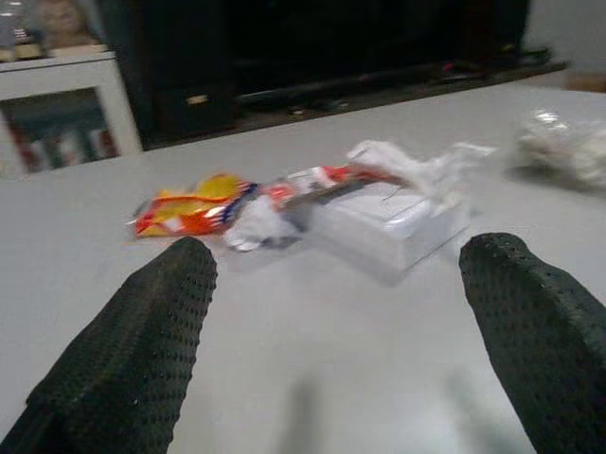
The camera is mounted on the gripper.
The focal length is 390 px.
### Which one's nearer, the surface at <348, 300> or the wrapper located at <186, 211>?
surface at <348, 300>

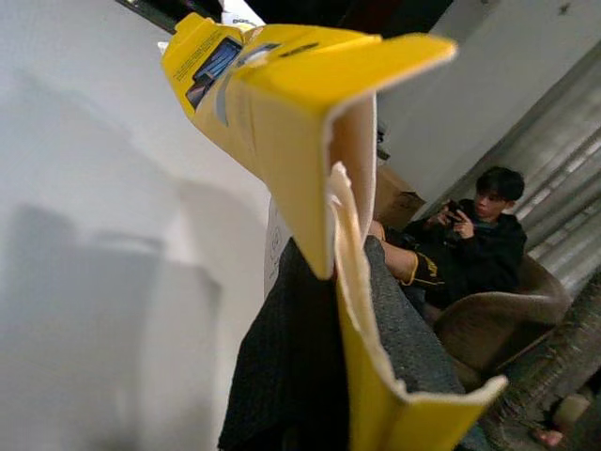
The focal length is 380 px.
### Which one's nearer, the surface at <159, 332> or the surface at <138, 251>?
surface at <159, 332>

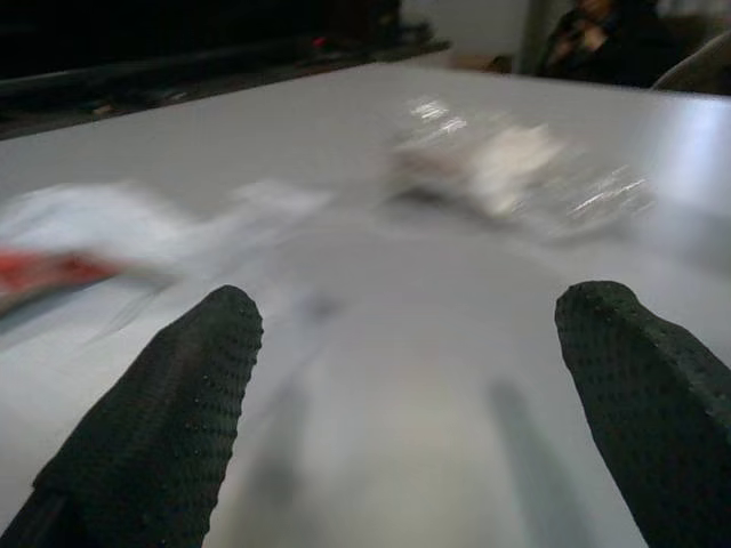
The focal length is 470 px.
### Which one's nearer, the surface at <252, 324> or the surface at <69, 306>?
surface at <252, 324>

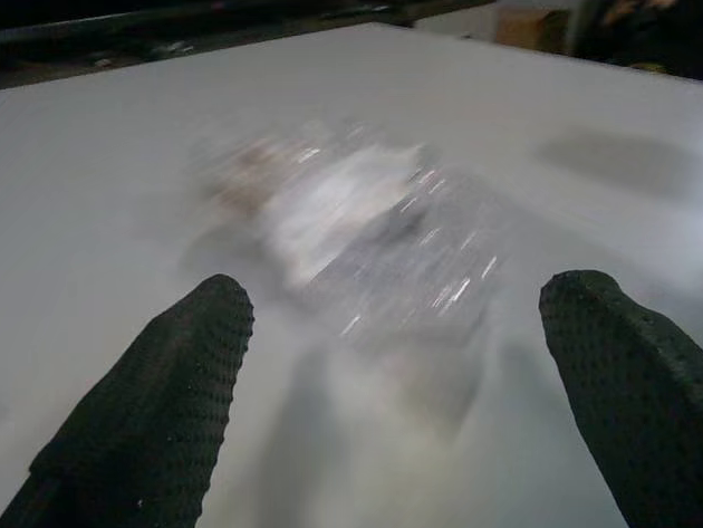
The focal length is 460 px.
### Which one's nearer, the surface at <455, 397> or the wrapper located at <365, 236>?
surface at <455, 397>

